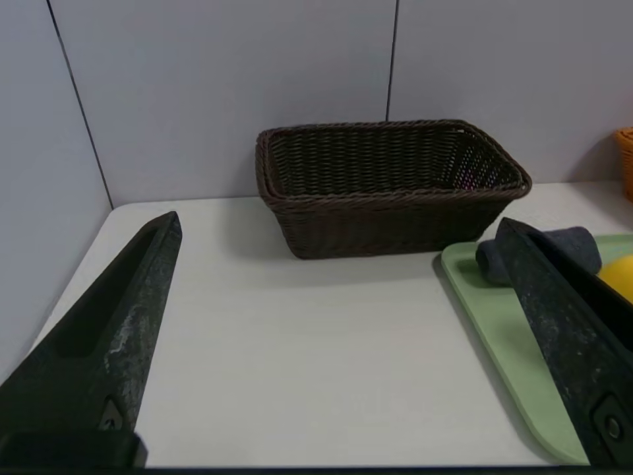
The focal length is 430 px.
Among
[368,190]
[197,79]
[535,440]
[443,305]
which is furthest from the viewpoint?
[368,190]

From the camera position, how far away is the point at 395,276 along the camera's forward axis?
48.2cm

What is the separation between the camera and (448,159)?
60.5 centimetres

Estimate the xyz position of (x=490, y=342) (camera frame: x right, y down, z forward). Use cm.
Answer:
(15.6, 9.4, 38.3)

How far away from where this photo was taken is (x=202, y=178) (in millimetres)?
612

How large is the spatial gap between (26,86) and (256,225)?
29.4 cm

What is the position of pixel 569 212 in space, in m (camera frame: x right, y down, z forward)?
(0.351, -0.035, 0.596)

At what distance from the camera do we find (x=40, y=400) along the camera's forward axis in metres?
0.063

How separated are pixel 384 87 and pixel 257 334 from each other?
0.360 meters

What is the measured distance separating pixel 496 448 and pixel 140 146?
0.537 meters

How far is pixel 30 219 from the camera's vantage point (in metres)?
0.412

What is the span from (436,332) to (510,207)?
285mm

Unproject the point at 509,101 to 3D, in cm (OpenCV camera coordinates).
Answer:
(26.5, -18.7, 59.0)

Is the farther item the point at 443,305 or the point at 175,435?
the point at 443,305

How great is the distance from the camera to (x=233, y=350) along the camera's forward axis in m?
0.394

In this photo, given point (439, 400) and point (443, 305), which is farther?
point (443, 305)

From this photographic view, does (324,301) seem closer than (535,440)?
No

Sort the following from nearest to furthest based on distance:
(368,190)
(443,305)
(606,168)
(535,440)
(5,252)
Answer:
(535,440) → (5,252) → (443,305) → (368,190) → (606,168)

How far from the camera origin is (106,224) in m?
0.576

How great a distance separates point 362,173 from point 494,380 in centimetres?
33.2

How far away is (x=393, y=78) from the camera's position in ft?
1.832

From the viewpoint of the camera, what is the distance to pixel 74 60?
0.506 m

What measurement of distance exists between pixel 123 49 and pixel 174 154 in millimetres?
142
